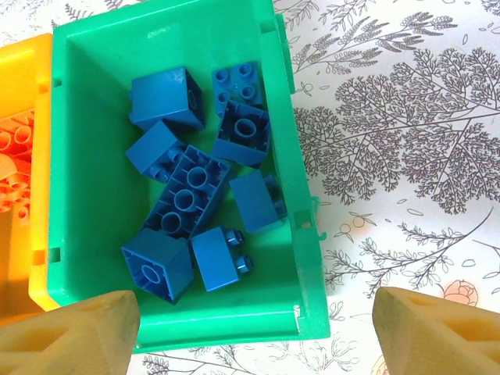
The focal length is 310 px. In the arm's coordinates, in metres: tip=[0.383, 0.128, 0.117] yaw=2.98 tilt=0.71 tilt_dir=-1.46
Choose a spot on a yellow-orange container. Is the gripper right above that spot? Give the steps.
Yellow-orange container: at (25, 60)
Where the gripper would land: (288, 284)
Error right in the image ≈ -0.136 m
Error up in the image ≈ 0.126 m
Image right, in the arm's axes = (cos(yaw), sin(yaw)) = (cos(2.98), sin(2.98)) = (-0.987, 0.161)
Image up, in the arm's axes = (-sin(yaw), cos(yaw)) = (-0.161, -0.987)
Move = error right × image right + error up × image up = -0.136 × (-0.987, 0.161) + 0.126 × (-0.161, -0.987) = (0.114, -0.146) m
New position = tip + move = (0.383, 0.128) + (0.114, -0.146) = (0.497, -0.018) m
Length of the move = √(0.114² + (-0.146)²) = 0.185 m
Lined up (within 0.02 m)? 0.185 ≥ 0.02, so no
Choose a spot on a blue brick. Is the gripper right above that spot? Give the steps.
Blue brick: at (158, 258)
Where the gripper would land: (288, 284)
Error right in the image ≈ -0.061 m
Error up in the image ≈ 0.015 m
Image right, in the arm's axes = (cos(yaw), sin(yaw)) = (cos(2.98), sin(2.98)) = (-0.987, 0.161)
Image up, in the arm's axes = (-sin(yaw), cos(yaw)) = (-0.161, -0.987)
Move = error right × image right + error up × image up = -0.061 × (-0.987, 0.161) + 0.015 × (-0.161, -0.987) = (0.058, -0.025) m
New position = tip + move = (0.383, 0.128) + (0.058, -0.025) = (0.441, 0.103) m
Length of the move = √(0.058² + (-0.025)²) = 0.063 m
Lined up (within 0.02 m)? 0.063 ≥ 0.02, so no
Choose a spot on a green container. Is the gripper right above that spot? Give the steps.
Green container: at (101, 199)
Where the gripper would land: (288, 284)
Error right in the image ≈ -0.095 m
Error up in the image ≈ 0.046 m
Image right, in the arm's axes = (cos(yaw), sin(yaw)) = (cos(2.98), sin(2.98)) = (-0.987, 0.161)
Image up, in the arm's axes = (-sin(yaw), cos(yaw)) = (-0.161, -0.987)
Move = error right × image right + error up × image up = -0.095 × (-0.987, 0.161) + 0.046 × (-0.161, -0.987) = (0.086, -0.061) m
New position = tip + move = (0.383, 0.128) + (0.086, -0.061) = (0.469, 0.067) m
Length of the move = √(0.086² + (-0.061)²) = 0.105 m
Lined up (within 0.02 m)? 0.105 ≥ 0.02, so no
